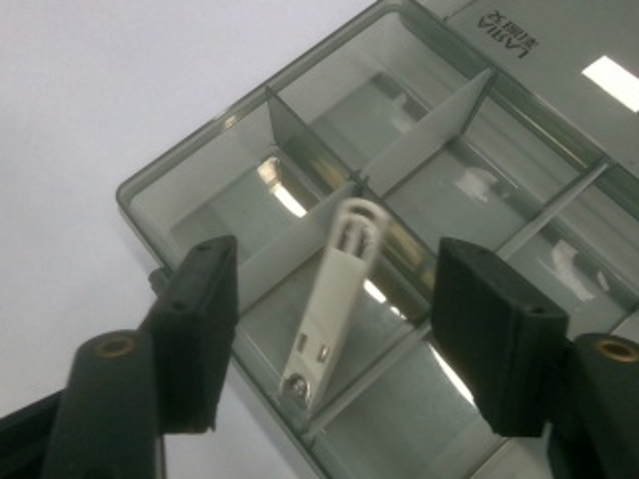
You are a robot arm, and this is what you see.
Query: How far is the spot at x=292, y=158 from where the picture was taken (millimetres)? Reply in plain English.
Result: From the lens, the spot at x=292, y=158 is about 180 millimetres away.
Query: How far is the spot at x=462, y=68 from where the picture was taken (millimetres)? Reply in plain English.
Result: From the lens, the spot at x=462, y=68 is about 164 millimetres away.
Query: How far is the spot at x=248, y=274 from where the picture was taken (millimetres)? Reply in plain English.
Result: From the lens, the spot at x=248, y=274 is about 133 millimetres away.
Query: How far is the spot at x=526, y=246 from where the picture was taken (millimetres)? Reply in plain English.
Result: From the lens, the spot at x=526, y=246 is about 172 millimetres away.
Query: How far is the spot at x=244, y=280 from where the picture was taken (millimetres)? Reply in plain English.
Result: From the lens, the spot at x=244, y=280 is about 134 millimetres away.
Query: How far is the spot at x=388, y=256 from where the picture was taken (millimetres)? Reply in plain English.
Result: From the lens, the spot at x=388, y=256 is about 165 millimetres away.
